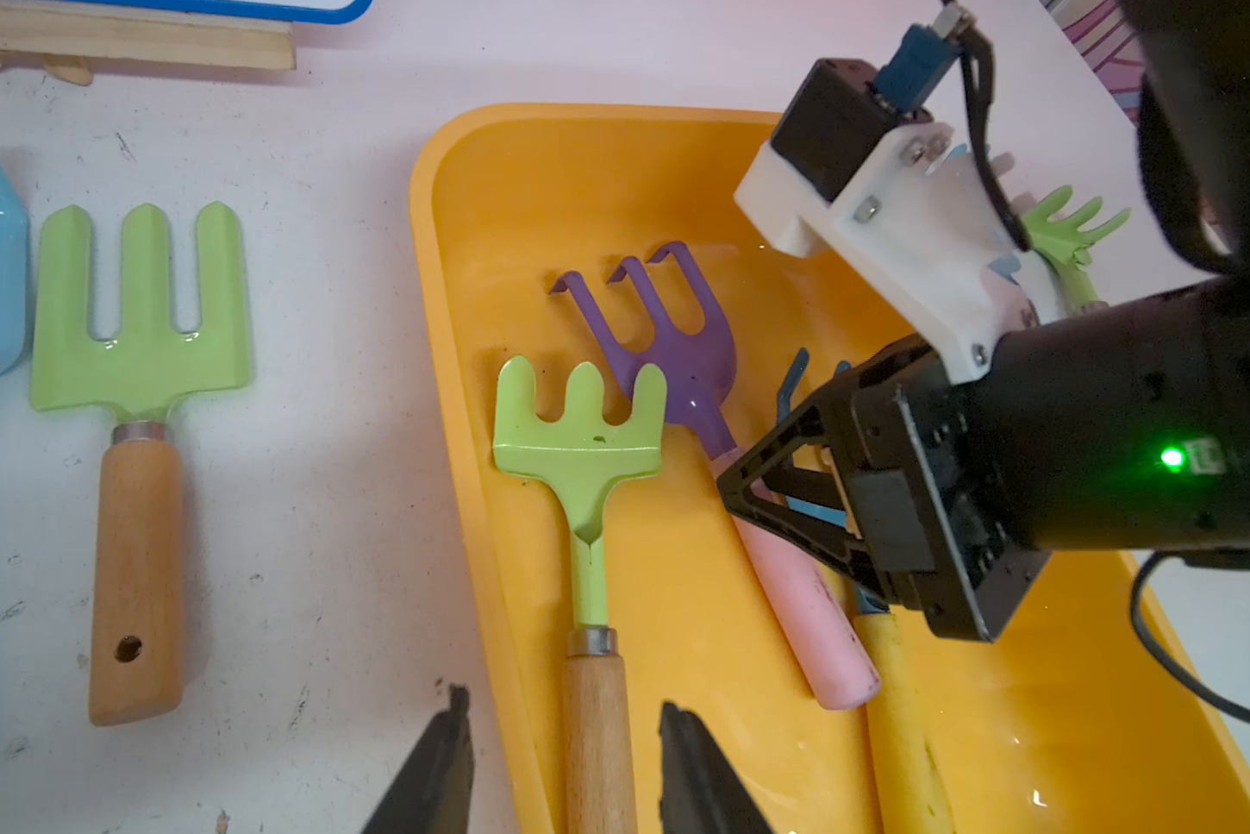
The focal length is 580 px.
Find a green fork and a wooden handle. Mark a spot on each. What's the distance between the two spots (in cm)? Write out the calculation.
Green fork: pixel (136, 373), depth ≈ 21.5 cm
Wooden handle: pixel (136, 681), depth ≈ 16.2 cm
Gap in the image plane ≈ 9.3 cm
Depth gap = 21.5 - 16.2 = 5.3 cm
Distance = sqrt(gap in the image plane^2 + depth gap^2) = sqrt(9.3^2 + 5.3^2) = 10.7 cm
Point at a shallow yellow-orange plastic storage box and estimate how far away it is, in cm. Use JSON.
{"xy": [1113, 815], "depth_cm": 22.9}
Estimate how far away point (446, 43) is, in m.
0.33
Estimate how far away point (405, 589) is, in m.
0.21
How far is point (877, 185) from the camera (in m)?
0.17
